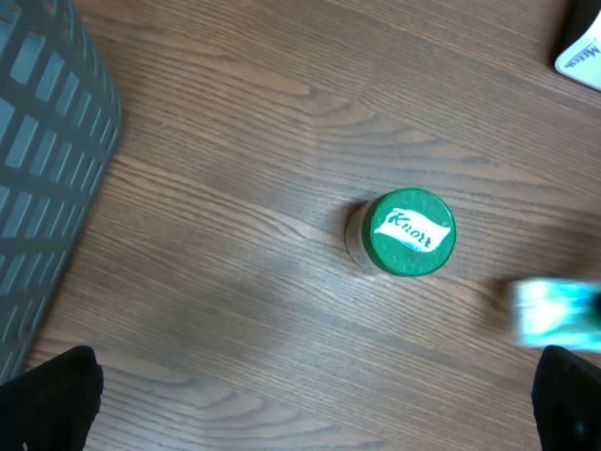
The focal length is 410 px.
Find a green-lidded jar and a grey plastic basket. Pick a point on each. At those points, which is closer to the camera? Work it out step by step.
Green-lidded jar: at (401, 237), depth ~ 29.4 cm
Grey plastic basket: at (9, 105), depth ~ 17.9 cm
Depths: 17.9 < 29.4
Closer: grey plastic basket
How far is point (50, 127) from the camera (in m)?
0.219
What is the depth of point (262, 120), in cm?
37.8
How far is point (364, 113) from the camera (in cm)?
38.8
